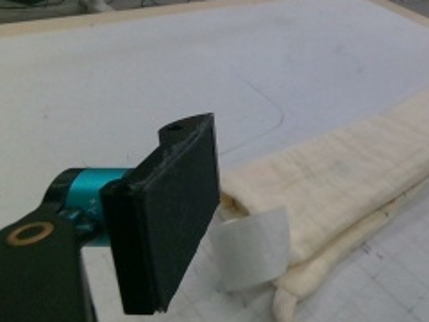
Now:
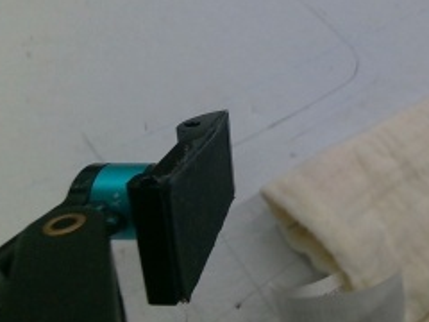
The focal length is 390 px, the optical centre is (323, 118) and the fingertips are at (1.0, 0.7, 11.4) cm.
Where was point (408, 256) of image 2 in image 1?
[303, 219]
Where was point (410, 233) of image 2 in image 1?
[305, 207]
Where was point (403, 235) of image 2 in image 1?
[300, 208]
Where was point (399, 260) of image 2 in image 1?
[297, 221]
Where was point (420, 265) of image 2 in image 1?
[311, 223]
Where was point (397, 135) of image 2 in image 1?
[301, 152]
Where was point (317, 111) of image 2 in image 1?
[250, 146]
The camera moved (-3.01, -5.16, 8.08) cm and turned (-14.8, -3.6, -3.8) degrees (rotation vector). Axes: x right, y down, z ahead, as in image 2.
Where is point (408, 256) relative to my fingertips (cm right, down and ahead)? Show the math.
In image 1: (303, 219)
Lens distortion: small
Corrected for the turn = (303, 219) rotated by (14.8, 3.6, 3.8) degrees = (325, 115)
Parallax in y = 115 - 256 = -141 px
Pixels from centre = 115 - 118 = -3 px
Depth = (focal length * move down - pixels from centre * move ahead) / parallax = (390 * (-5.16) - (-3) * 8.08) / (-141) = (-2012.4 - (-24.24)) / (-141) = -1988.16 / (-141) = 14.1 cm
Right of the camera = (x - centre x) * depth / focal length = (408 - 323) * 14.1 / 390 = 3.1 cm
Down from the camera = (y - centre y) * depth / focal length = (256 - 118) * 14.1 / 390 = 5.0 cm
From the fingertips = (right, down, depth) - fingertips = (3.1, 5.0, 14.1) - (1.0, 0.7, 11.4) = (2.1, 4.3, 2.7) cm
Would closing now pinch that exact spot? no
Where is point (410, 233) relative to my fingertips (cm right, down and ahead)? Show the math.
In image 1: (305, 207)
Lens distortion: small
Corrected for the turn = (305, 207) rotated by (14.8, 3.6, 3.8) degrees = (327, 104)
Parallax in y = 104 - 233 = -129 px
Pixels from centre = 104 - 118 = -14 px
Depth = (focal length * move down - pixels from centre * move ahead) / parallax = (390 * (-5.16) - (-14) * 8.08) / (-129) = (-2012.4 - (-113.12)) / (-129) = -1899.28 / (-129) = 14.7 cm
Right of the camera = (x - centre x) * depth / focal length = (410 - 323) * 14.7 / 390 = 3.3 cm
Down from the camera = (y - centre y) * depth / focal length = (233 - 118) * 14.7 / 390 = 4.3 cm
From the fingertips = (right, down, depth) - fingertips = (3.3, 4.3, 14.7) - (1.0, 0.7, 11.4) = (2.3, 3.6, 3.3) cm
Would closing now pinch that exact spot? no
